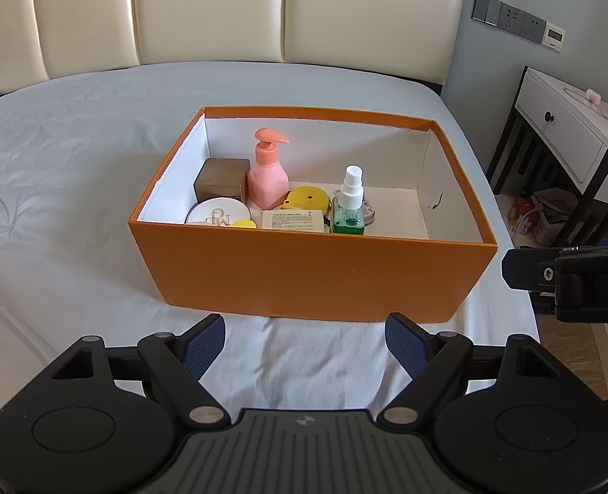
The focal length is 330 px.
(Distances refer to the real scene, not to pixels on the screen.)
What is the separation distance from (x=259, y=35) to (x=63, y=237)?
28.08 inches

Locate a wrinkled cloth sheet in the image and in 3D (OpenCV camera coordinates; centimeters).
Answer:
(59, 192), at (-40.1, -8.6, 42.8)

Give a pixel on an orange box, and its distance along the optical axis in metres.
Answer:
(312,274), 0.256 metres

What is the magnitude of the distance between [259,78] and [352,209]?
594mm

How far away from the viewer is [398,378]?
0.889 ft

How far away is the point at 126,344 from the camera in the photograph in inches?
11.02

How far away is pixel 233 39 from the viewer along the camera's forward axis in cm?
76.7

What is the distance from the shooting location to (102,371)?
0.228 ft

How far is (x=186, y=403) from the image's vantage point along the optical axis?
64 mm

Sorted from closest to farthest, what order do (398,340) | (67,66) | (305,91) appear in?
(398,340) < (305,91) < (67,66)

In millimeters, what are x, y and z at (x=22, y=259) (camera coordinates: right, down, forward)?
(-387, 20, 332)

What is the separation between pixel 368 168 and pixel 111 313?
0.357 m

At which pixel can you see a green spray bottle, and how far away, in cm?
(348, 206), 29.4 cm

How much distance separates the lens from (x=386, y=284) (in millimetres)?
261

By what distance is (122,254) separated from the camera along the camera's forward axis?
0.353 meters

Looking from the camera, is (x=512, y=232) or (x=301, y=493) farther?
(x=512, y=232)

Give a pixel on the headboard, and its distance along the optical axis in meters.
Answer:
(214,2), 0.683 meters

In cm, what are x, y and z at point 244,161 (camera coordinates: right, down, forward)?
(-7.5, -10.7, 40.2)

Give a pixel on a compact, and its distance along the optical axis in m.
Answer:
(217, 213), 0.361 m

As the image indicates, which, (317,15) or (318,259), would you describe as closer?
(318,259)

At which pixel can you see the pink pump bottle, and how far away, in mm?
[266,175], 377 mm

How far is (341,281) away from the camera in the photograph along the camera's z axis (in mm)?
260
